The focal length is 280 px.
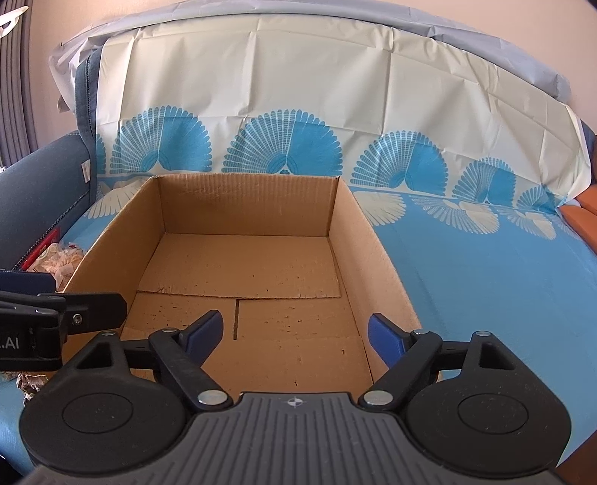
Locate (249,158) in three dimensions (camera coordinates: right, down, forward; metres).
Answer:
(-0.112, -0.192, 0.611)

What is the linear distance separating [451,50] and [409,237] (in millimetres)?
549

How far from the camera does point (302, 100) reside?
0.58 meters

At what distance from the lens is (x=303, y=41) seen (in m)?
0.52

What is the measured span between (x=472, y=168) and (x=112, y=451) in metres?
0.86

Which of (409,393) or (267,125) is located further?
(267,125)

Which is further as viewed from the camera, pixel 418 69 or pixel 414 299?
pixel 418 69

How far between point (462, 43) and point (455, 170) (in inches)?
15.34

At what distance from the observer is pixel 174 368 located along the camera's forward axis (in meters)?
0.07

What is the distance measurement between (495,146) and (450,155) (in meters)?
0.18

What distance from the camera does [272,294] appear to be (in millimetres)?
341

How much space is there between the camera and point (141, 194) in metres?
0.33

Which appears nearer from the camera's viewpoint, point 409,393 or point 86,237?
point 409,393

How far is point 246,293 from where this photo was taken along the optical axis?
0.34 metres

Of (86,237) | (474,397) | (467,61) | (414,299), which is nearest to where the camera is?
(474,397)

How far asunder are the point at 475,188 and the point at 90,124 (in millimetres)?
1073

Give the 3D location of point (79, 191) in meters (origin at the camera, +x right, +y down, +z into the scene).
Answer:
(-0.515, -0.125, 0.506)

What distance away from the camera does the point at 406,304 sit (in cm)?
17.9

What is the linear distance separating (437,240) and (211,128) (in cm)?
54.1

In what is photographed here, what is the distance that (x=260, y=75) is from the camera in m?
0.55

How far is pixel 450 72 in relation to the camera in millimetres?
564

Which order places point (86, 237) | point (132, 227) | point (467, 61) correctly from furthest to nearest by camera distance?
1. point (467, 61)
2. point (86, 237)
3. point (132, 227)

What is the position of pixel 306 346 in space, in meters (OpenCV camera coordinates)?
(0.009, 0.109, 0.283)
